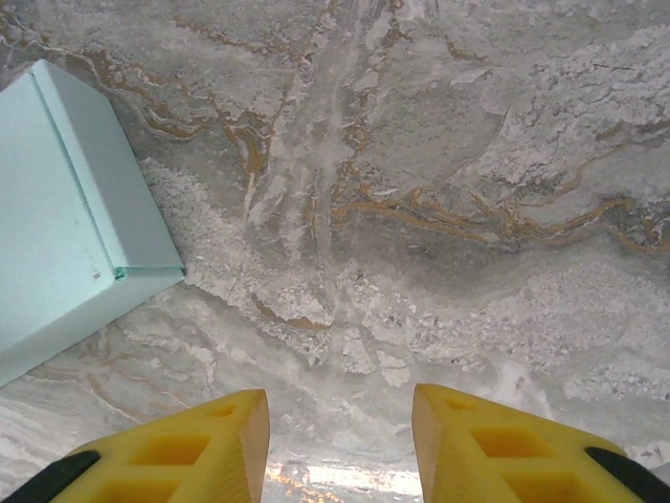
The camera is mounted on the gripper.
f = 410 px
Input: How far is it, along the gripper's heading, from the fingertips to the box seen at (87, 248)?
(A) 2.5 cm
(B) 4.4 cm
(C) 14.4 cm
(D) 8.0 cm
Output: D
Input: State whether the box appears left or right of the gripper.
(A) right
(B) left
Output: B
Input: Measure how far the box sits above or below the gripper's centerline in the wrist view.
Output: up: 0.3 cm
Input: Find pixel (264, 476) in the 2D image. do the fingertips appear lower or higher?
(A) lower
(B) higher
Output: B
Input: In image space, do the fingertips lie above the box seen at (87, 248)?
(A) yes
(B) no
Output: B
